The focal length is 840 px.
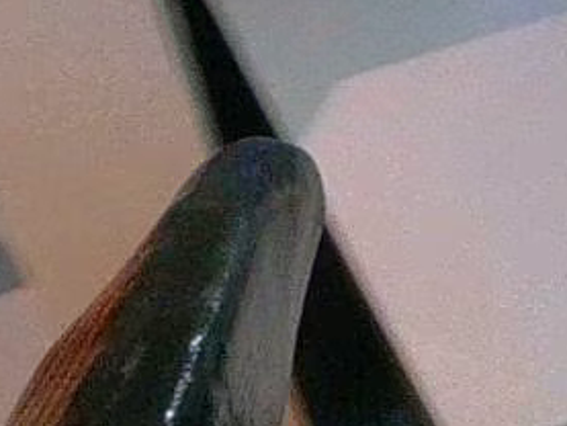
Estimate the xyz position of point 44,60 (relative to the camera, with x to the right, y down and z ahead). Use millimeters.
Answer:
(-91, -59, 332)

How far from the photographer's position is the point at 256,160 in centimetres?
9.2

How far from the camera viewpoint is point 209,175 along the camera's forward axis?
9.0 cm

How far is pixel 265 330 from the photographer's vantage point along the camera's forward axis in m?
0.080

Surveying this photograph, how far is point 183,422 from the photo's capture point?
6.4cm

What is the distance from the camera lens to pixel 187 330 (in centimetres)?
6.9

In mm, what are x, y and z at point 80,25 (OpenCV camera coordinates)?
(-77, -72, 327)

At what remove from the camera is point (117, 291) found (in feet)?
0.246

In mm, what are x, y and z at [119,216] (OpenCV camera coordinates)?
(-68, 0, 373)

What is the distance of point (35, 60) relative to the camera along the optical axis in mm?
332

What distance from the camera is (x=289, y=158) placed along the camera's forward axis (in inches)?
3.74

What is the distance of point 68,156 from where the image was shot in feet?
1.164
